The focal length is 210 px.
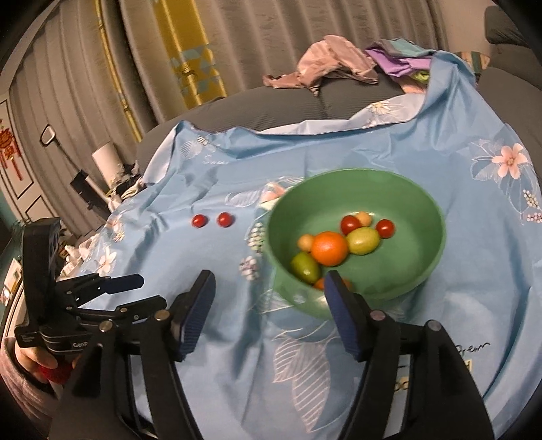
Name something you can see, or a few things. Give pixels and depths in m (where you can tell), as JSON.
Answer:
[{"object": "green bowl", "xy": [423, 271]}, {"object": "grey sofa", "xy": [356, 102], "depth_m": 0.501}]

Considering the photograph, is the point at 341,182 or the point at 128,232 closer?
the point at 341,182

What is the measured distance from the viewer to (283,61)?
2.617 ft

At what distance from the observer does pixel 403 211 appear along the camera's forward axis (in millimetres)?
244

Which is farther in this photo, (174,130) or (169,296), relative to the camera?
(174,130)

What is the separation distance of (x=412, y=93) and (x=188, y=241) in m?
0.73

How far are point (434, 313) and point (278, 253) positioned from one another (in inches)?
7.57

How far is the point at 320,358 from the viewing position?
168mm

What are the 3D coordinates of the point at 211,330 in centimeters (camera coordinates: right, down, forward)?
(-7.0, 12.7, 21.0)

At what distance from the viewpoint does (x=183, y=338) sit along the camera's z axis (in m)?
0.07

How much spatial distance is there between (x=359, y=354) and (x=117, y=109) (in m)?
1.55

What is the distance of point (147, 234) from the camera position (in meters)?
0.40

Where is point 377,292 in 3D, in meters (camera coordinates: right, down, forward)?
(0.120, 0.082, 0.206)

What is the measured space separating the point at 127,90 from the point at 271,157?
1.03m

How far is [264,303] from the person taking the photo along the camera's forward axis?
0.24 m

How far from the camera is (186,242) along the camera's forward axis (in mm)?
382

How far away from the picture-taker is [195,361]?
7.49 inches

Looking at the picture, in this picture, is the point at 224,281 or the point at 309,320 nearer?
the point at 309,320
